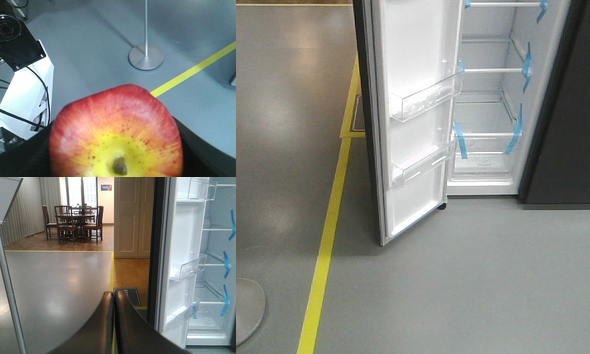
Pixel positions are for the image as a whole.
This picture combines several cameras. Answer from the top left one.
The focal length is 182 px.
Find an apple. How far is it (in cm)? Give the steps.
Pixel: (116, 122)
Endpoints: (51, 130), (178, 130)
Size in the image = 178 - 51 = 127 px
Physical size ≈ 6.2 cm
Distance = focal length * physical size / size in the image = 182 * 6.2 / 127 = 8.9 cm
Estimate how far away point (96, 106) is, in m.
0.089
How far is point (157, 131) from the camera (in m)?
0.087
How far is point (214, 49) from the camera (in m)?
1.445
